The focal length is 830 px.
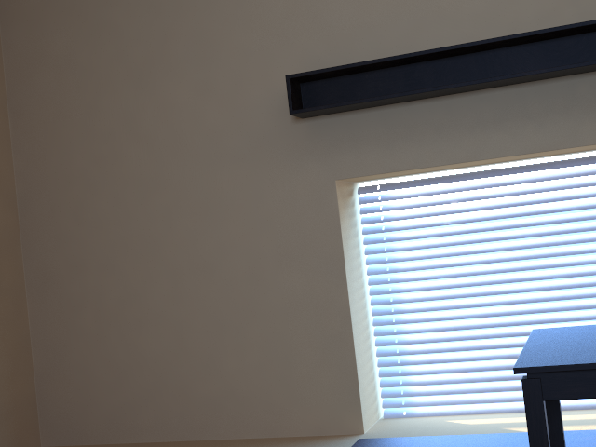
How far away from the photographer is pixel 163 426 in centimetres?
494

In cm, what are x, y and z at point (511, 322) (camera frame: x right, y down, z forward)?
(119, 55, 458)

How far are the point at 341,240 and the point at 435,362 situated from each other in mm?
910

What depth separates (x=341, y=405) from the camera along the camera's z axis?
15.0 ft

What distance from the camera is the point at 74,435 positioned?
16.9 ft

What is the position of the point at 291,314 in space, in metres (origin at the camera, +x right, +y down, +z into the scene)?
(-0.03, 0.51, 4.65)

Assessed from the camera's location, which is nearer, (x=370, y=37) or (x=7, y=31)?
(x=370, y=37)

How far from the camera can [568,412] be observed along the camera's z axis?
4434 millimetres

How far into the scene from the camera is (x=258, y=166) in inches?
185

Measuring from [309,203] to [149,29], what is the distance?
1.45 metres

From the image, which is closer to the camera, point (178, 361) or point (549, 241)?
point (549, 241)

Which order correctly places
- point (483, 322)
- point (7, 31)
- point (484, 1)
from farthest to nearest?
point (7, 31), point (483, 322), point (484, 1)

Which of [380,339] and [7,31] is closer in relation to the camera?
[380,339]

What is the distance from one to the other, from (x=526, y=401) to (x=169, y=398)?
9.12ft

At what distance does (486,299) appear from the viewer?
4644mm

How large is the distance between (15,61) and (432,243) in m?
2.84

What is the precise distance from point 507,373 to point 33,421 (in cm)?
288

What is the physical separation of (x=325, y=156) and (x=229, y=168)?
0.58 m

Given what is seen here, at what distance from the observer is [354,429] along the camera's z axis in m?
4.54

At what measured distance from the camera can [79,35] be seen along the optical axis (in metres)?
5.10

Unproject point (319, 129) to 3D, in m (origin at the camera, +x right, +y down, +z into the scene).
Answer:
(0.12, -0.52, 4.58)

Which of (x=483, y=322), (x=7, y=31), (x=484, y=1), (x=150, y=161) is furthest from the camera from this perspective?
(x=7, y=31)

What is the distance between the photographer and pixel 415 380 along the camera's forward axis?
478 centimetres
